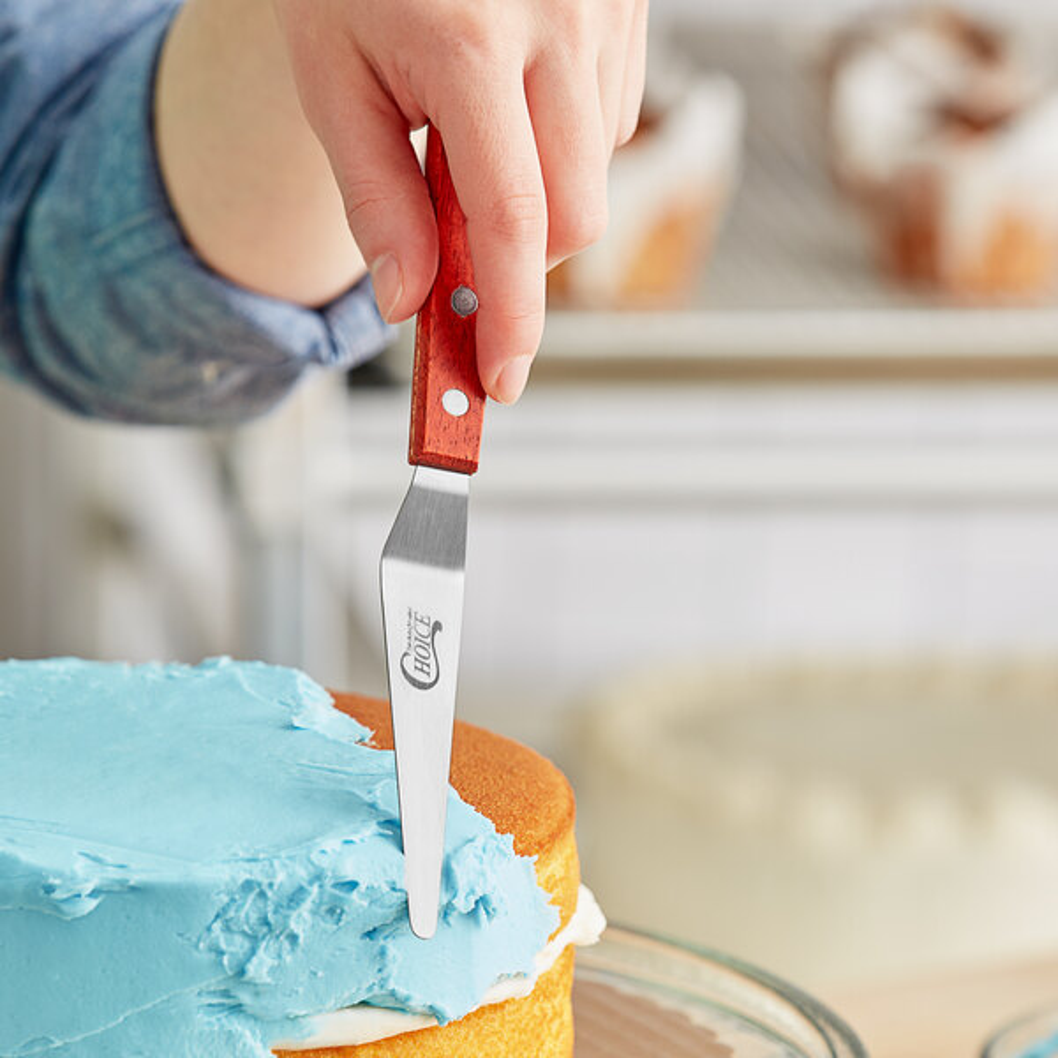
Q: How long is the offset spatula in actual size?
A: Best guess, 184 millimeters.
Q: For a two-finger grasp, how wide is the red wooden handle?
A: It measures about 14 millimeters.
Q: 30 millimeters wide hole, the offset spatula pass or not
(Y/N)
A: Y
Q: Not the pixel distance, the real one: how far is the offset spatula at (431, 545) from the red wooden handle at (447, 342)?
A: Roughly 54 millimeters in a straight line.
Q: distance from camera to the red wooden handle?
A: It's about 616 millimeters away.
